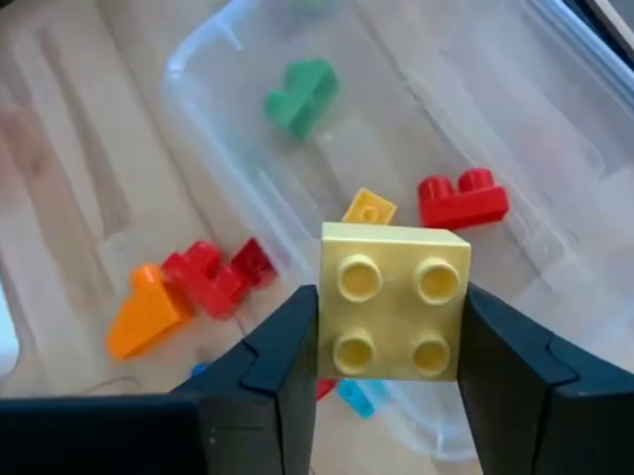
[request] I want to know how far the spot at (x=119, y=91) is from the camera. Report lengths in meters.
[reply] About 0.417 m
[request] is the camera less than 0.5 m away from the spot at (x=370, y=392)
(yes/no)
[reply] Yes
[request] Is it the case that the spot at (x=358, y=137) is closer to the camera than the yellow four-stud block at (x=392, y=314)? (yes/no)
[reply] No
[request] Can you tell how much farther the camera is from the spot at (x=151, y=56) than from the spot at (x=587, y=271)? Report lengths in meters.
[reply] About 0.105 m
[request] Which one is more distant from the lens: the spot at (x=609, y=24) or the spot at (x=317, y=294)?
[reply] The spot at (x=609, y=24)
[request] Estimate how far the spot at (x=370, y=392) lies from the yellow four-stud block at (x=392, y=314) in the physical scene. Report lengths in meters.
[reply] About 0.244 m
